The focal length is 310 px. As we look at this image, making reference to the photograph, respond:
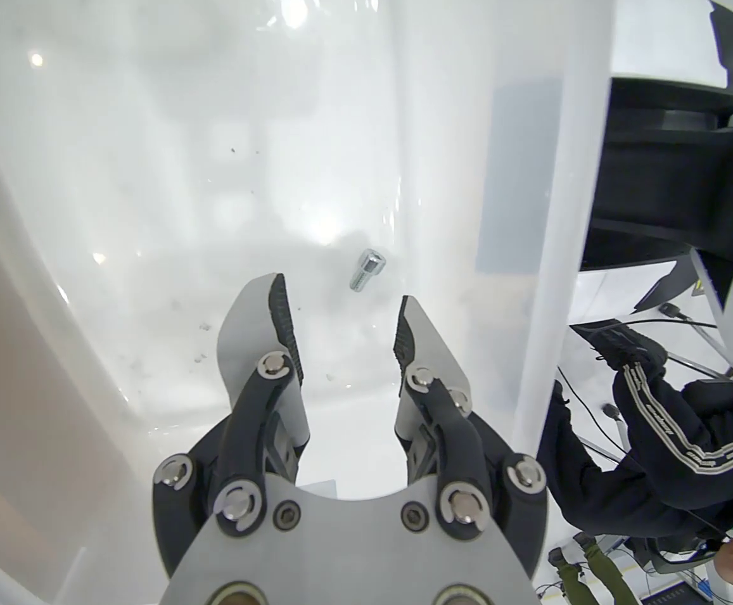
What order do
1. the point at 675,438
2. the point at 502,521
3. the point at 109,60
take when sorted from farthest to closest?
the point at 675,438, the point at 109,60, the point at 502,521

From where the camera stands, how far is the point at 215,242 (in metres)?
0.14

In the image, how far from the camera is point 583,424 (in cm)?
133.2

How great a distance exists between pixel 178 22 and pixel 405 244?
129 mm

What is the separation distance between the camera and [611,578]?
2.05 metres

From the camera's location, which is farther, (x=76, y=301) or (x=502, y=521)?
(x=76, y=301)

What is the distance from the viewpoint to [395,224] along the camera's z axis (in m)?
0.15

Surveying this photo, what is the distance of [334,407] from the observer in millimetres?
188

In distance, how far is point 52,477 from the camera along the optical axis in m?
0.13

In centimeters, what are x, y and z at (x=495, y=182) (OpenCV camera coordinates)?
(6.2, -5.8, 14.7)

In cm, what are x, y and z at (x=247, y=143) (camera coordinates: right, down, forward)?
(-5.1, -6.8, 12.5)

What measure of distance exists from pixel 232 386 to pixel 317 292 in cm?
7.2

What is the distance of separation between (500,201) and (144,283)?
0.18 metres

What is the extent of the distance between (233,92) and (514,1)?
0.12 meters

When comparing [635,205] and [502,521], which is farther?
[635,205]

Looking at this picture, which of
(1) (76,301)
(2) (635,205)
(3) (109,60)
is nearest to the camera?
(3) (109,60)

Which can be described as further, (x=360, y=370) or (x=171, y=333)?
(x=360, y=370)

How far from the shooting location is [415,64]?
4.85 inches

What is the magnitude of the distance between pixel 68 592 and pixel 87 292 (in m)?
0.15

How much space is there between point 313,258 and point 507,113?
11.0cm

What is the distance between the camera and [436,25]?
0.12 m

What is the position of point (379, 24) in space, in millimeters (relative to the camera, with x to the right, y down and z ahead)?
(5, -110, 115)

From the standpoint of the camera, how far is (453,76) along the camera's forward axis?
4.99 inches
